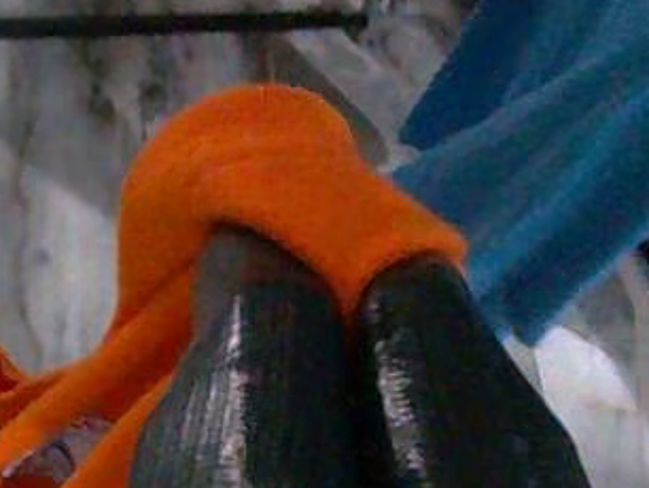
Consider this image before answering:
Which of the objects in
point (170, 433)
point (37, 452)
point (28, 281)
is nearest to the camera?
point (170, 433)

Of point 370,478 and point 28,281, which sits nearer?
point 370,478

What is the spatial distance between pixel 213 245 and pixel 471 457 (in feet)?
0.13

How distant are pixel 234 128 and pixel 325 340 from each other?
1.65 inches

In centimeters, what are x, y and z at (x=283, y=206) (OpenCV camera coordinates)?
(-0.4, -0.4, 8.4)

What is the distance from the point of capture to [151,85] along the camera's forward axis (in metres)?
0.96

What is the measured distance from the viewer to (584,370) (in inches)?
42.80

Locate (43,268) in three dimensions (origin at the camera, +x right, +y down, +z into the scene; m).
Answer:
(-0.268, 0.023, 0.808)

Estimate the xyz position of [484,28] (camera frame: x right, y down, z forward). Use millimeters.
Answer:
(113, -153, 614)

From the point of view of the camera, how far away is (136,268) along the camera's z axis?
114 millimetres

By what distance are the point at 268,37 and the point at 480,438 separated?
1.05m

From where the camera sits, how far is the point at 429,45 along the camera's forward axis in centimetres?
120.4

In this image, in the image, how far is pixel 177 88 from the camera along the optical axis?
0.97m

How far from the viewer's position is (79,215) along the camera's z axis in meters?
0.85

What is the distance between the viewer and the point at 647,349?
45.51 inches

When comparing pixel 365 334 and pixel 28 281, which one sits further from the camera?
pixel 28 281

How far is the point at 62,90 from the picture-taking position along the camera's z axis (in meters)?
0.90

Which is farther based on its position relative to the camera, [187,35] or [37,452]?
[187,35]

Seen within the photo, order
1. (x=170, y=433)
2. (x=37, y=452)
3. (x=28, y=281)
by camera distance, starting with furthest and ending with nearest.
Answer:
(x=28, y=281) > (x=37, y=452) > (x=170, y=433)

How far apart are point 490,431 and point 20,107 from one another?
34.94 inches

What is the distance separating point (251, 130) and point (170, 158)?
0.01 meters

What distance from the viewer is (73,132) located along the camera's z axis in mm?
885
